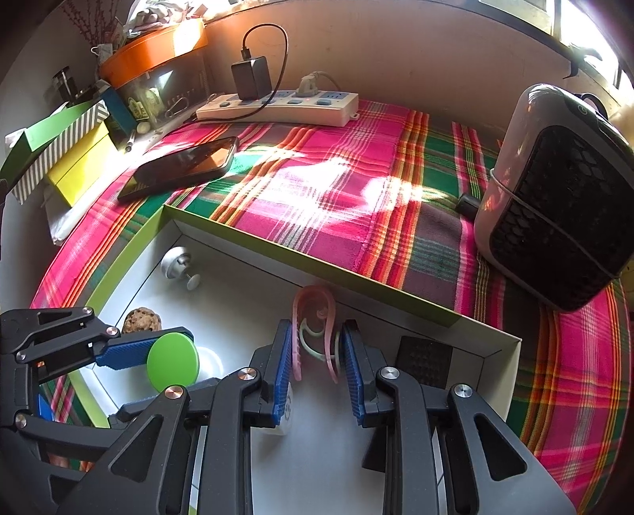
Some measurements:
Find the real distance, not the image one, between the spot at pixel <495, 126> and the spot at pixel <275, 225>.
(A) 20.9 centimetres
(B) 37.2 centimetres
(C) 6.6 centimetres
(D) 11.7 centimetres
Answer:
B
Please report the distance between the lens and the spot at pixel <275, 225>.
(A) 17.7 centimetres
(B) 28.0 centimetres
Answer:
A
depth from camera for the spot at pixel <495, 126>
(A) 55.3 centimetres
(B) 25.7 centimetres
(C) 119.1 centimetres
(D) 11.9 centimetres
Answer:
B
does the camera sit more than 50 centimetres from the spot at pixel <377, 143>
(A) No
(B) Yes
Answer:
A
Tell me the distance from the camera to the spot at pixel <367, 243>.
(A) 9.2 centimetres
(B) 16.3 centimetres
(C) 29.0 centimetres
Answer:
B
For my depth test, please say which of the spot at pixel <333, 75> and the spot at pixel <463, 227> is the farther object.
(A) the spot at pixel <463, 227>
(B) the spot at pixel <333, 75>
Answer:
B
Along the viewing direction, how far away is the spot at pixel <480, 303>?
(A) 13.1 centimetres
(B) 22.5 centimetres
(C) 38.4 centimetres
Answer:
A
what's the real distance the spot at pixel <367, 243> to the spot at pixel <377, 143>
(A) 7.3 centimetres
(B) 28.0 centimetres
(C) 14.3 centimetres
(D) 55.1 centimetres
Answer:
C
